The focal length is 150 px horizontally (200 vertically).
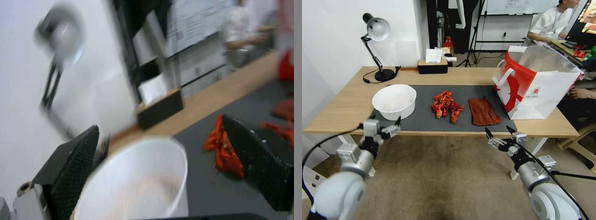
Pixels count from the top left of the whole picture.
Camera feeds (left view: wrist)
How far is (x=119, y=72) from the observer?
0.747 metres

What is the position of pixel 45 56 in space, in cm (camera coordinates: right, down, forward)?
(-46.2, -18.4, 66.9)

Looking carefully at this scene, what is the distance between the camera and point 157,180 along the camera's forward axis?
1.162 feet

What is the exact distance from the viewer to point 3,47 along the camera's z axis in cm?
62.7

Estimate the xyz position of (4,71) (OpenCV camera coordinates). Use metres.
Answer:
(-0.624, -0.128, 0.647)

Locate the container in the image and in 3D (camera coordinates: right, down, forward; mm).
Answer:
[137, 180], at (-24, 134, 378)

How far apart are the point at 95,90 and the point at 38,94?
258mm

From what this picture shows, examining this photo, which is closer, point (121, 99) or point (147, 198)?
point (147, 198)

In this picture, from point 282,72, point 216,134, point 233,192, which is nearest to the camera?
point 233,192

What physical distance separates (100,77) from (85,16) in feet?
0.709

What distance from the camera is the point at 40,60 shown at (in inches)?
26.29

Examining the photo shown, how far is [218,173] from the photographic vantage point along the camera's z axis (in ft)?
1.106

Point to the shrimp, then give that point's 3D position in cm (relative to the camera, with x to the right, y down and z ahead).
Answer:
[223, 149], at (18.4, 7.1, 36.0)

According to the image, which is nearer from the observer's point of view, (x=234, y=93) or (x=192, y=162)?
(x=192, y=162)

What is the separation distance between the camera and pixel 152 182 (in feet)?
1.184

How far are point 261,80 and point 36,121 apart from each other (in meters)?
1.061

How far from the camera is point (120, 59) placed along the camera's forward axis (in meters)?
0.737

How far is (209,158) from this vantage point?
0.379m

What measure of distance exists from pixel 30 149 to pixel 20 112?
0.492 feet
